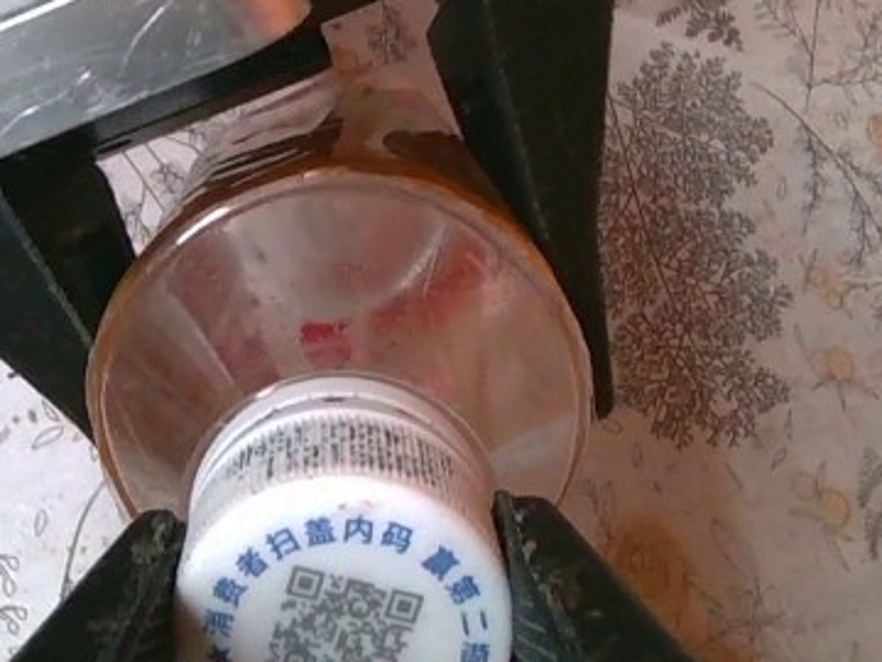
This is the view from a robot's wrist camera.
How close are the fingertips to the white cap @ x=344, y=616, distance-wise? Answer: roughly 1.6cm
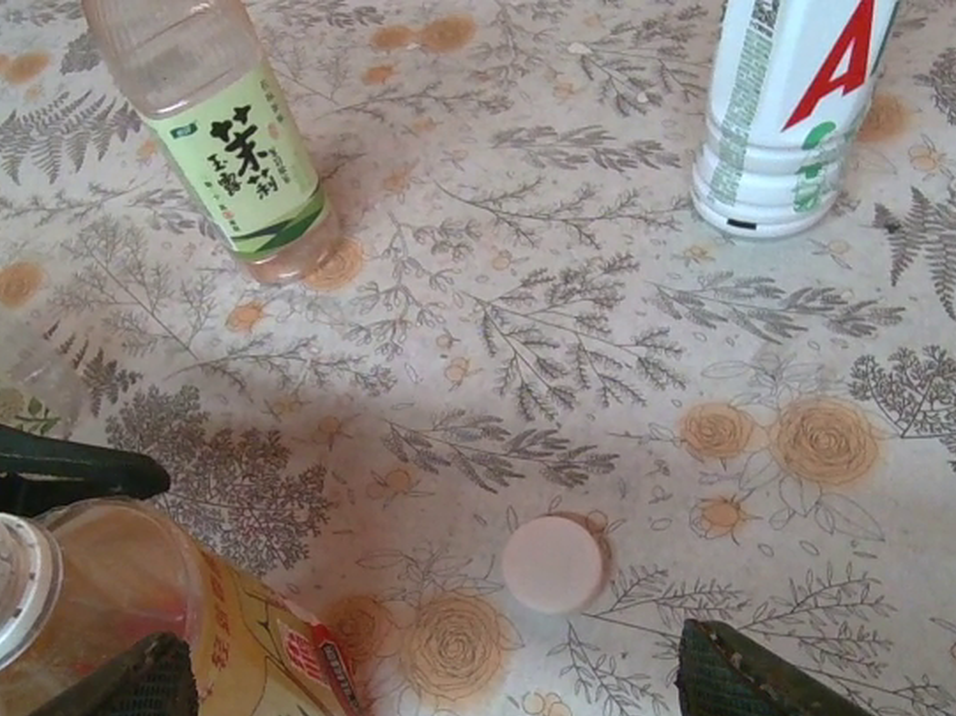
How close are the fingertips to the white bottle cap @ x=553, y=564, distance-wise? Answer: roughly 18.1cm
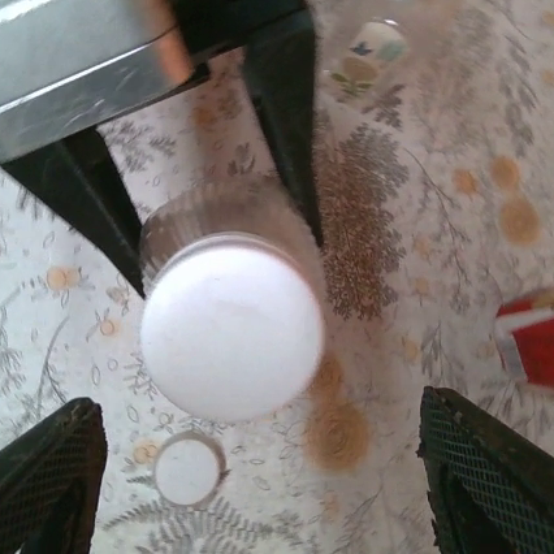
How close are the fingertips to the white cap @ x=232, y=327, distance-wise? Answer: roughly 1.9cm
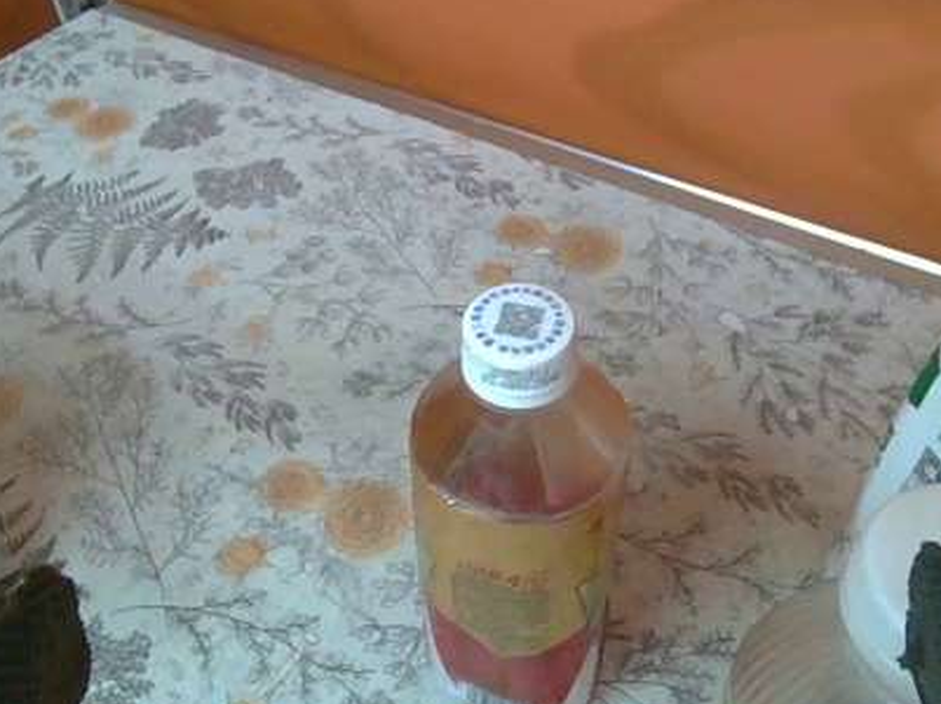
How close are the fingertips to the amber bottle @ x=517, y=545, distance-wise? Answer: roughly 15.8cm
